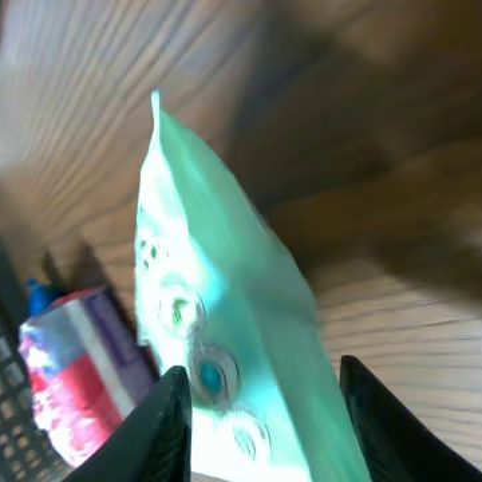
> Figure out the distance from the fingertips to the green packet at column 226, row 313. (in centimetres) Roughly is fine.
The fingertips are 2 centimetres from the green packet at column 226, row 313.
